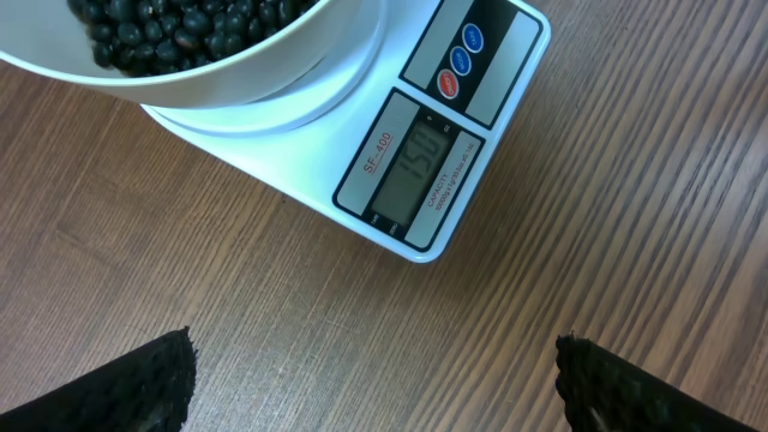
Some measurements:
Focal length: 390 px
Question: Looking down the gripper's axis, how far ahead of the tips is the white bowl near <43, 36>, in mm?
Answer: 94 millimetres

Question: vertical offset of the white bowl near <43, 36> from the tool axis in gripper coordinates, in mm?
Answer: Up: 69 millimetres

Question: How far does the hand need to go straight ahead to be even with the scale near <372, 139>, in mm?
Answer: 124 millimetres

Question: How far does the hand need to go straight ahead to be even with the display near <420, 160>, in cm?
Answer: 12.2 centimetres

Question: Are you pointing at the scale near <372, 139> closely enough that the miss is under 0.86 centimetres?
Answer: Nope

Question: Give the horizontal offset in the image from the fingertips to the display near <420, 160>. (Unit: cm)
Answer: Right: 1.9 centimetres

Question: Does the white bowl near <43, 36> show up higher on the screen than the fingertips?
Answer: Yep

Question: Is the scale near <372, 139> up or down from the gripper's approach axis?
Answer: Up

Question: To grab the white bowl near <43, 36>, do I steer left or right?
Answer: Left

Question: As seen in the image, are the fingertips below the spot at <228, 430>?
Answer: Nope

